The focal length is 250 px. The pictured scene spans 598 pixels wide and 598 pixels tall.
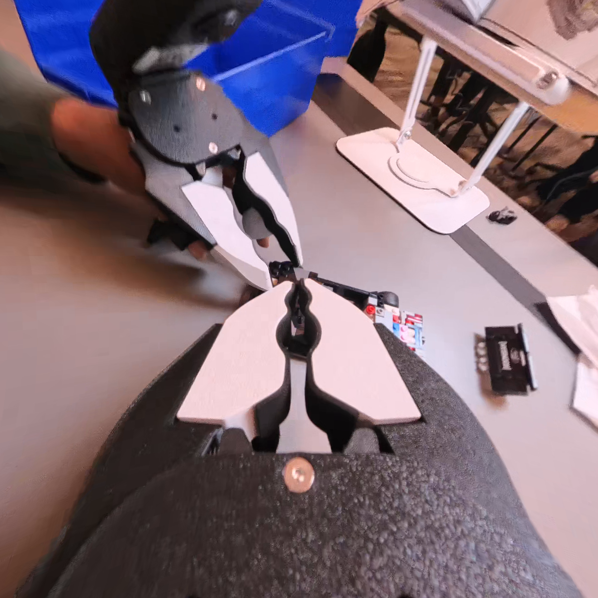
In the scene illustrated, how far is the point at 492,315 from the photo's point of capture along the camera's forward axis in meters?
0.279

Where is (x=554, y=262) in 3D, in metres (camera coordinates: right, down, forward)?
(0.360, -0.051, 0.353)

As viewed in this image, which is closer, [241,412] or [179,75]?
[241,412]

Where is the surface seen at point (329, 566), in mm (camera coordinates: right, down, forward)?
(5, 42, 39)

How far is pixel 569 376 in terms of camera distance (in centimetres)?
25.6

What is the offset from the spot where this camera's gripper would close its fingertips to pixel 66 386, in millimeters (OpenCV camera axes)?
(-156, 67, 24)

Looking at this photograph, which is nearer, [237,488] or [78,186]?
[237,488]

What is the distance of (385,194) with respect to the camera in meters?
0.356

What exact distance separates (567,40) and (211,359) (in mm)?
349

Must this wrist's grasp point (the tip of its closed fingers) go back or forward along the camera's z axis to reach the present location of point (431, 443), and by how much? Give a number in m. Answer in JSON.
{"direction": "back", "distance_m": 0.086}

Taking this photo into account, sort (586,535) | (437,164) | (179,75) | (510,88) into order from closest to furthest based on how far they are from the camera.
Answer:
(179,75) < (586,535) < (510,88) < (437,164)

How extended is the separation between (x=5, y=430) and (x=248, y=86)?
1.105 feet

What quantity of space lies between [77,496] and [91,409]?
0.047m

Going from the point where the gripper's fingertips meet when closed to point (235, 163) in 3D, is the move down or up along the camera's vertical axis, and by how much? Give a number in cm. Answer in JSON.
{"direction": "up", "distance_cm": 9.7}

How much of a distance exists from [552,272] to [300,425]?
1.304ft

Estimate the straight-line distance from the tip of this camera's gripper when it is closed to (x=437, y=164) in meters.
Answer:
0.417

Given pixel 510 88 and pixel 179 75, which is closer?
pixel 179 75

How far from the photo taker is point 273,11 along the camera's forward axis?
36.4 cm

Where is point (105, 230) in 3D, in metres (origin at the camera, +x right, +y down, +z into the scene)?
(-0.181, -0.064, 0.234)

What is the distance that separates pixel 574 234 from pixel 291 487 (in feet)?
8.540

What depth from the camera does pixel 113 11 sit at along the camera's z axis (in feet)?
0.386

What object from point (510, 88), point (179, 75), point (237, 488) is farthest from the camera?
point (510, 88)

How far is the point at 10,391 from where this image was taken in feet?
0.528

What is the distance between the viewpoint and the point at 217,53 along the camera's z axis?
1.403 feet

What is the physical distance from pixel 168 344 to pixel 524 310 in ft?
1.240

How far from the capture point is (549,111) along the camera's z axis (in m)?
0.222

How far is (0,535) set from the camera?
0.130 m
